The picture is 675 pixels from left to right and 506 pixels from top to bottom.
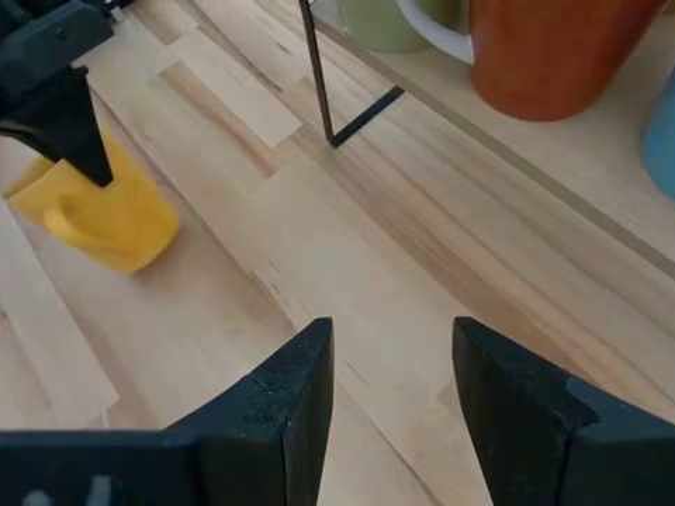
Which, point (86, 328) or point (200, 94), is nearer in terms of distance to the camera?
point (86, 328)

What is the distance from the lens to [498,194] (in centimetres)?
39.2

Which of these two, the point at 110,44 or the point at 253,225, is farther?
the point at 110,44

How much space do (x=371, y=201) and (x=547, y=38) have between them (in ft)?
0.751

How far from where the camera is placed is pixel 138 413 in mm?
359

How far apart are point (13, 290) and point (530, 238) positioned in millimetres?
462

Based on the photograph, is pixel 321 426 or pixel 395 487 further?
pixel 395 487

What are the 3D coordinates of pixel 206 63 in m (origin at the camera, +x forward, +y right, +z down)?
(0.510, -0.145, -0.209)

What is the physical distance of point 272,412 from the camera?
63mm

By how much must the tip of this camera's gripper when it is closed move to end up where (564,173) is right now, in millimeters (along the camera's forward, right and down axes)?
(120, 102, -60)

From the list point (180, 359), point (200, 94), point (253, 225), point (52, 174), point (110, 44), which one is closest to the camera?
point (52, 174)

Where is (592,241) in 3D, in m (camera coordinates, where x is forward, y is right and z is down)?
(0.362, 0.209, -0.010)

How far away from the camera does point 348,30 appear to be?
28.7cm

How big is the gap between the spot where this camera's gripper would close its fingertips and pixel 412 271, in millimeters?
270

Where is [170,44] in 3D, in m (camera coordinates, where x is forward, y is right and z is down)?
(0.531, -0.191, -0.240)

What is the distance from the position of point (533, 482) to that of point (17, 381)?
441mm

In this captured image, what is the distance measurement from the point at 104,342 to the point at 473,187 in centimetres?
34.3

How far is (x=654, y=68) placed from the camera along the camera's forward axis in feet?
0.802

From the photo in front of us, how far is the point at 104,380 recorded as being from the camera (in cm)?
37.4

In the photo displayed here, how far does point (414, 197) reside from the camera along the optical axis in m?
0.403

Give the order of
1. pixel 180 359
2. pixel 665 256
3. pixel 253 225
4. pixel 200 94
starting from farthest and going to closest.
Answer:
pixel 200 94
pixel 253 225
pixel 180 359
pixel 665 256

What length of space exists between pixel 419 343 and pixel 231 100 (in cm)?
31.7

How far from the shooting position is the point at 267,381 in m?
0.072

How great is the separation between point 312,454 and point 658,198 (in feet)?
0.717

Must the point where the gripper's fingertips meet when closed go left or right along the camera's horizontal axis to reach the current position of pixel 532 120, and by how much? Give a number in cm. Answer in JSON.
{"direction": "right", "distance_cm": 9.0}

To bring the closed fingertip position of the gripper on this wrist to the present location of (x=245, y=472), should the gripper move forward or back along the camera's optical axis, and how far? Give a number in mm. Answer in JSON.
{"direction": "back", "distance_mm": 62}

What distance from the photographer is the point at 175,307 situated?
1.289 ft
